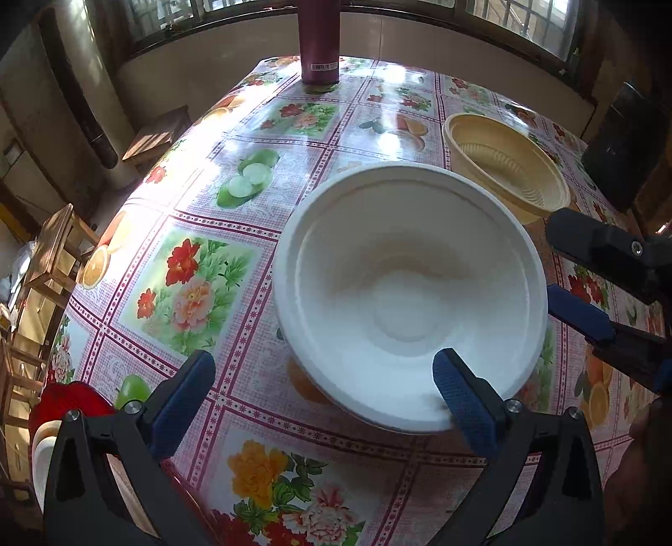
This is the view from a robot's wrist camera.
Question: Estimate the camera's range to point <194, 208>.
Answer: Its depth is about 21.1 cm.

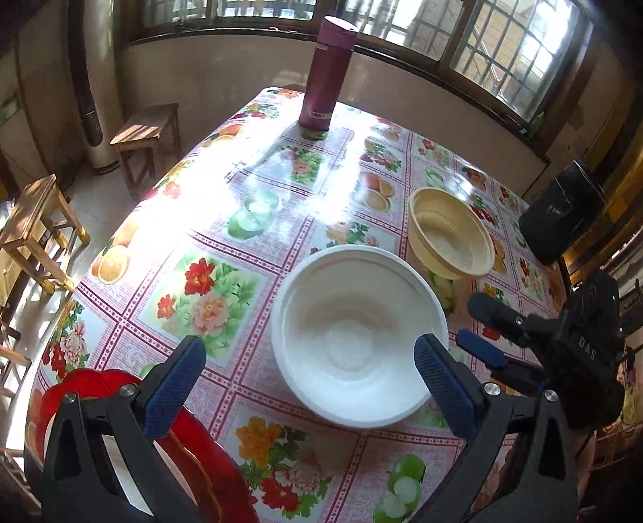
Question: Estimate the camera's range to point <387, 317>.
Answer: Its depth is about 22.4 cm.

